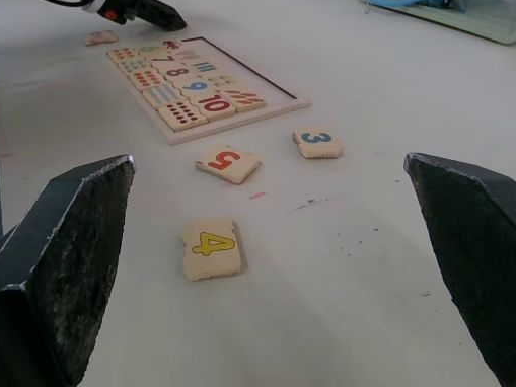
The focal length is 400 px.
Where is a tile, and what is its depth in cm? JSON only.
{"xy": [213, 255], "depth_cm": 18.7}
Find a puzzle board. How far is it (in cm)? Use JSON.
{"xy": [197, 92], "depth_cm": 33.6}
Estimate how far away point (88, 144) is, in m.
0.276
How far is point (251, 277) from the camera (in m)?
0.184
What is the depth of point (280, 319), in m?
0.165
